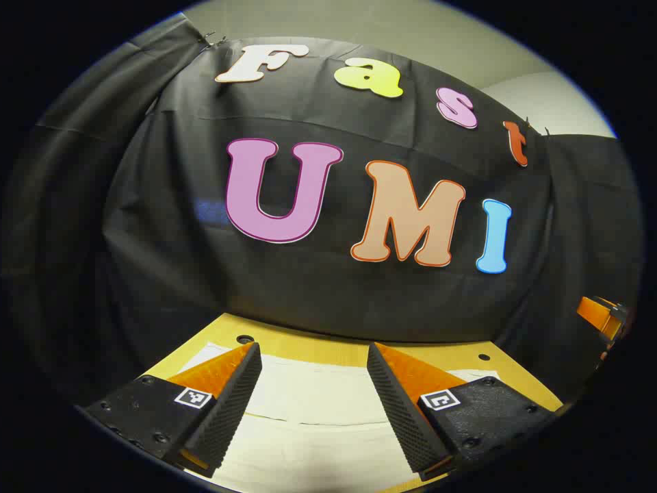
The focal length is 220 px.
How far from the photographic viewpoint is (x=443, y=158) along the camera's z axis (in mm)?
493

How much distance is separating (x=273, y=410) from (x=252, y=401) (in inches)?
1.89

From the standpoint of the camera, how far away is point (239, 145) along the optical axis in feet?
1.58

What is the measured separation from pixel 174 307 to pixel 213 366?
0.68 meters

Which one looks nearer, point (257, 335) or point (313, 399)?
point (313, 399)

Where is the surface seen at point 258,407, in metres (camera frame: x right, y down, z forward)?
(-0.134, 0.360, 0.302)

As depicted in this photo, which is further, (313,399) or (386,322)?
(386,322)

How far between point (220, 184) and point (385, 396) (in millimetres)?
602

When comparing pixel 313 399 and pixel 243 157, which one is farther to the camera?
pixel 243 157

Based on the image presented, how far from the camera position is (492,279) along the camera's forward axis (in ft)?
1.81

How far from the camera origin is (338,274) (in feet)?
1.91

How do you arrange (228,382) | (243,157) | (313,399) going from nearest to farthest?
(228,382) < (313,399) < (243,157)

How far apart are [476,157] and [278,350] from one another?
2.791 ft

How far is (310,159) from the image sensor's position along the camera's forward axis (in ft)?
1.62

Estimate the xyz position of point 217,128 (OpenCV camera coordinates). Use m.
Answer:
(-0.300, -0.371, 0.462)

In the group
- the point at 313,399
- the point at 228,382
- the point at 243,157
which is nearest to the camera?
the point at 228,382

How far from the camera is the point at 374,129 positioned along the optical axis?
0.47m

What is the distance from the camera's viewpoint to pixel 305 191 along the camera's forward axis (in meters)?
0.52

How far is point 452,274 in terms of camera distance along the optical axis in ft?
1.87

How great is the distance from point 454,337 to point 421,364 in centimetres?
68.1

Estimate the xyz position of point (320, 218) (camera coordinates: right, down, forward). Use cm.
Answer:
(-1.9, -7.8, 54.0)

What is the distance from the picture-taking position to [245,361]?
0.11 meters

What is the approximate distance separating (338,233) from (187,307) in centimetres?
56.6
